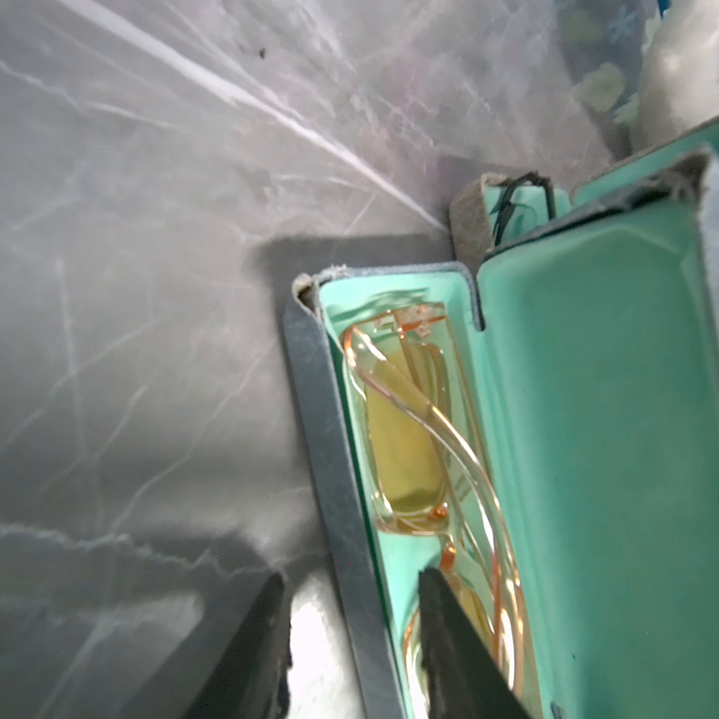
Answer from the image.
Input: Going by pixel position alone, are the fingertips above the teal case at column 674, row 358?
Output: No.
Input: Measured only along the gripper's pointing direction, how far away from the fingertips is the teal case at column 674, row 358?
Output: 1 centimetre forward.
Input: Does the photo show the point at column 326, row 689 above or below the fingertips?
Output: The point at column 326, row 689 appears below the fingertips in the photo.
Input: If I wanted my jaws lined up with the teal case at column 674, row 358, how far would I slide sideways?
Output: Should be 6 centimetres to the right.
